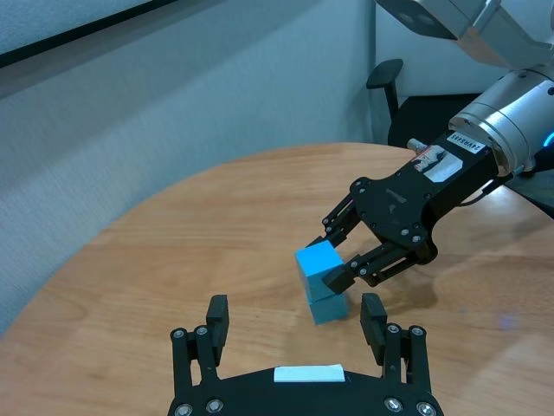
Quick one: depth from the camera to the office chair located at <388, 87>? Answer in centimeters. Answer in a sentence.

The range from the camera to the office chair located at <388, 87> is 118.2cm.

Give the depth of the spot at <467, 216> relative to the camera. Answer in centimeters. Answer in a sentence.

The camera is separated from the spot at <467, 216> by 34.3cm.

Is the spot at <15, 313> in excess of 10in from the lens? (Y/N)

Y

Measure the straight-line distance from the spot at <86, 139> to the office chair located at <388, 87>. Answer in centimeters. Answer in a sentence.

The office chair located at <388, 87> lies at a distance from the spot at <86, 139> of about 102.5cm.

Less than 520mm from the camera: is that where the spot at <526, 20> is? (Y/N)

N

